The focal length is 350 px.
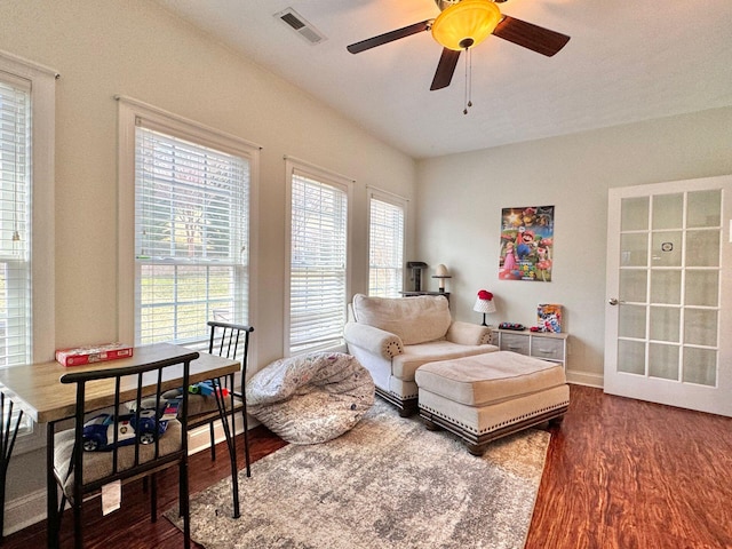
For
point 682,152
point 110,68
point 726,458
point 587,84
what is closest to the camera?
point 110,68

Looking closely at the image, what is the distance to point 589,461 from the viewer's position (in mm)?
2225

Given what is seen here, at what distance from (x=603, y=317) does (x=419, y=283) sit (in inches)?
82.0

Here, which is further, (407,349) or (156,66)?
(407,349)

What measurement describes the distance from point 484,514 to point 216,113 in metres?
2.83

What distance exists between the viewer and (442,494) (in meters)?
1.86

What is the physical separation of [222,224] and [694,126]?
424cm

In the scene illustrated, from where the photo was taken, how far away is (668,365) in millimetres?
3273

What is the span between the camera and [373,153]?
397 centimetres

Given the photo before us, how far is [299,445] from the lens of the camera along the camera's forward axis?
2367mm

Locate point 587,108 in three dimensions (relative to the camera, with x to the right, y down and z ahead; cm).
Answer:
(201, -151, 321)

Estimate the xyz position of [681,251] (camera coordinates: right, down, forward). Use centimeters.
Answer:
(287, -21, 322)

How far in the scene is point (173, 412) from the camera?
1614 mm

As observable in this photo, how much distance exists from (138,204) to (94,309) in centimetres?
62

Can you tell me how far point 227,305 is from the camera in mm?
2543

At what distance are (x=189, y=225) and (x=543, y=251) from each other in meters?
3.56

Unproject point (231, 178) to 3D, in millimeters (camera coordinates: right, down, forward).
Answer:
(-959, -682, 2521)

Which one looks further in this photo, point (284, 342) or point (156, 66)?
point (284, 342)

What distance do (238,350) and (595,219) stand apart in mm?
3702

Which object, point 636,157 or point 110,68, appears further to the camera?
point 636,157

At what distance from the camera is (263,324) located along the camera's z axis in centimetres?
275

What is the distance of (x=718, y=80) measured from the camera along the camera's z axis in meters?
2.71

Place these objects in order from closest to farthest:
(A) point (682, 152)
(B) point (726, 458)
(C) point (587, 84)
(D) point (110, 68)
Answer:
(D) point (110, 68) < (B) point (726, 458) < (C) point (587, 84) < (A) point (682, 152)
